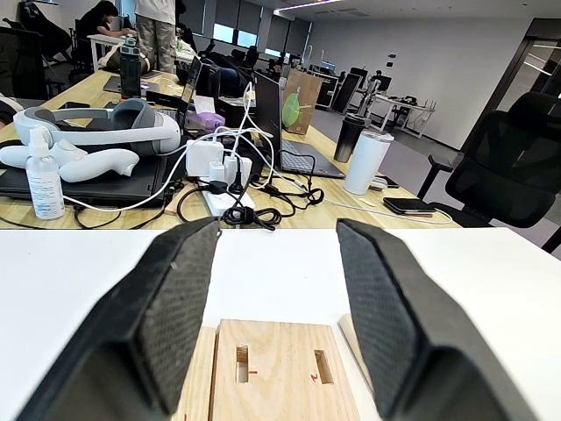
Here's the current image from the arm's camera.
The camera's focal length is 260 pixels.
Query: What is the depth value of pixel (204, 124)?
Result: 0.926 m
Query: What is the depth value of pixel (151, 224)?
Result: 0.465 m
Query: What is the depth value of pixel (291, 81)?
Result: 1.305 m
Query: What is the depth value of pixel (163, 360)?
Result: 0.062 m
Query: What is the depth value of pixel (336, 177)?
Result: 0.895 m
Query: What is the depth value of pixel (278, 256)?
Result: 0.460 m
